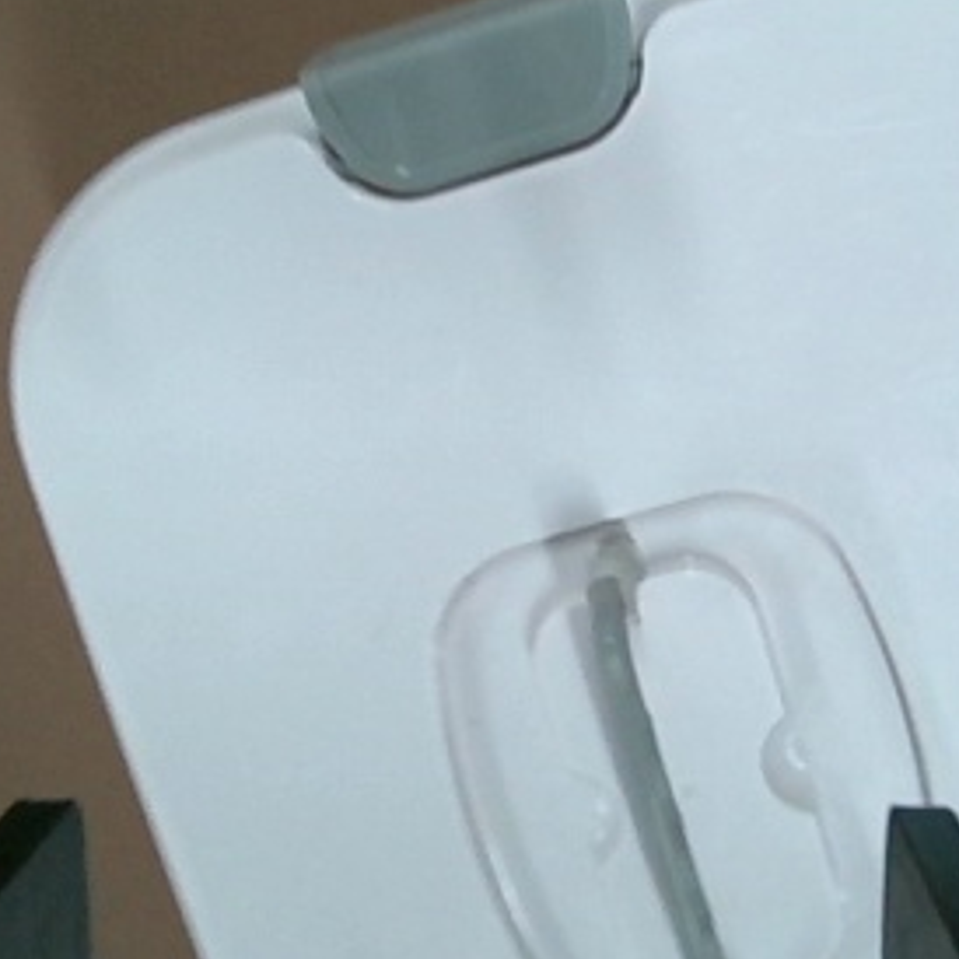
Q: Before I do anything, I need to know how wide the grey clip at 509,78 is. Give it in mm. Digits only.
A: 32
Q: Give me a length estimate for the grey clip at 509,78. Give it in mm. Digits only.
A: 63
